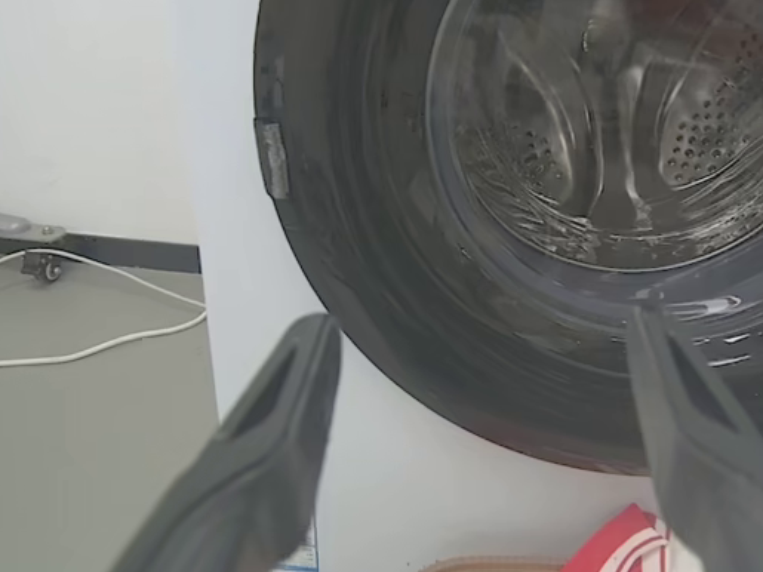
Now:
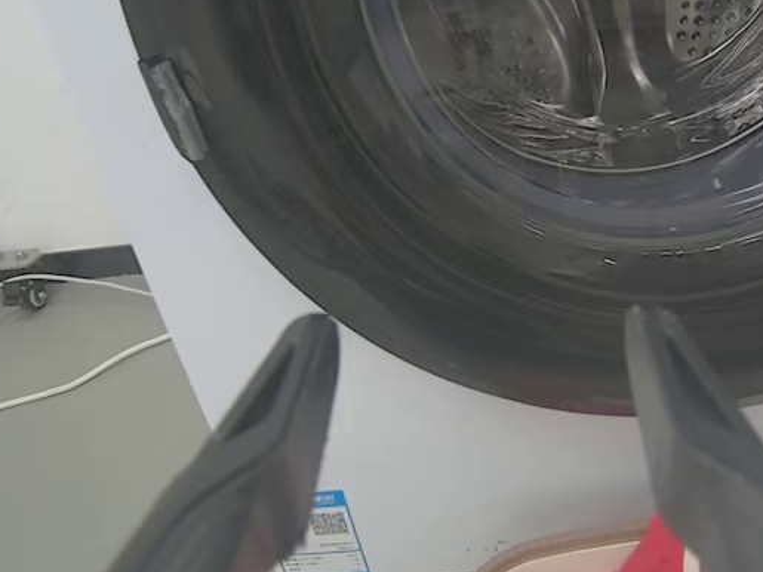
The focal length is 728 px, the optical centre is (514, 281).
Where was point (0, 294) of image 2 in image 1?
[20, 261]
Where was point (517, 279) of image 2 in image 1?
[500, 338]
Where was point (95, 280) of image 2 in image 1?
[110, 267]
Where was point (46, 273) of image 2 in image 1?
[66, 251]
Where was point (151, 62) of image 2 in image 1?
[265, 121]
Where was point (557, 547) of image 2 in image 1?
[487, 567]
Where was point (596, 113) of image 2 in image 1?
[587, 215]
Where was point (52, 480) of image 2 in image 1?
[40, 439]
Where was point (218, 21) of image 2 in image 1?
[322, 105]
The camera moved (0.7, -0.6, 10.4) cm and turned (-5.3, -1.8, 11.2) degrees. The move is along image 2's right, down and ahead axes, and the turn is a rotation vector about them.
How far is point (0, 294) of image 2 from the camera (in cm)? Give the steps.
Match in image 1: (20, 261)
Lens distortion: too large to triangulate
Depth by eye ≈ 107.6 cm
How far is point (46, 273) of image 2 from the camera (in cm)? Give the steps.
Match in image 1: (66, 251)
Lens distortion: small
Corrected for the turn = (66, 251) rotated by (5.3, 1.8, -11.2) degrees = (92, 269)
Parallax in x = 92 − 46 = 46 px
Pixels from centre = 92 − 514 = -422 px
Depth = (focal length × move right − pixels from centre × move ahead) ÷ parallax = (728 × 0.7 − (-422) × 10.4) ÷ 46 = (509.6 − (-4388.8)) ÷ 46 = 4898.4 ÷ 46 = 106.5 cm
